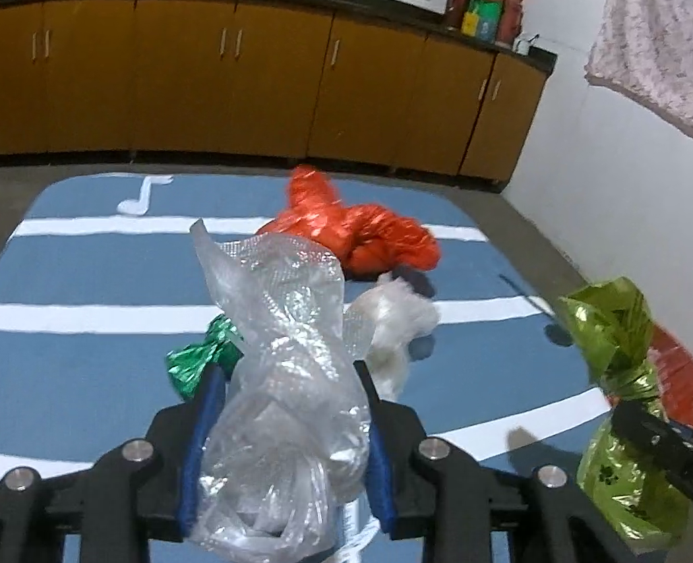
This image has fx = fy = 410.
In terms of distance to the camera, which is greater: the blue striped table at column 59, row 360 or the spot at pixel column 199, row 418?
blue striped table at column 59, row 360
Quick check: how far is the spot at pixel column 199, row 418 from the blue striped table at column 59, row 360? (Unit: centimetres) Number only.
20.9
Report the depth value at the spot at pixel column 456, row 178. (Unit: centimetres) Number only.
213.7
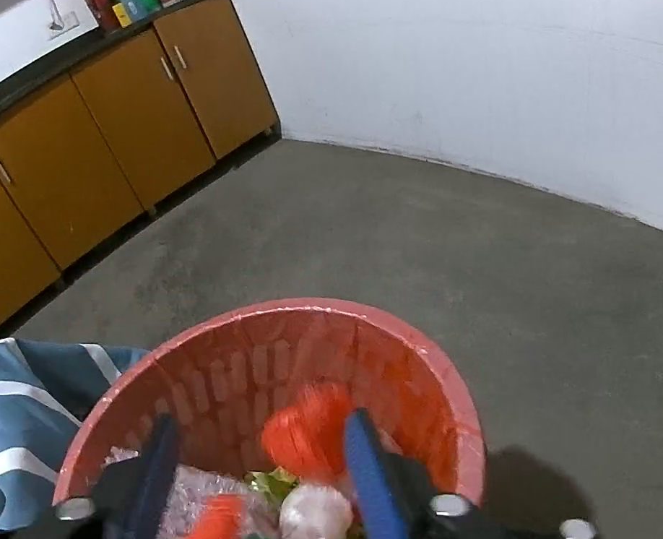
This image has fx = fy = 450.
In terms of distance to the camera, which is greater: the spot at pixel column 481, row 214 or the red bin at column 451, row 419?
spot at pixel column 481, row 214
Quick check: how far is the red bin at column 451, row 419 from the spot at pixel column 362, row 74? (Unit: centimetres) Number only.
144.6
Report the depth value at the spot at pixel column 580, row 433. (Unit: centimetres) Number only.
65.6
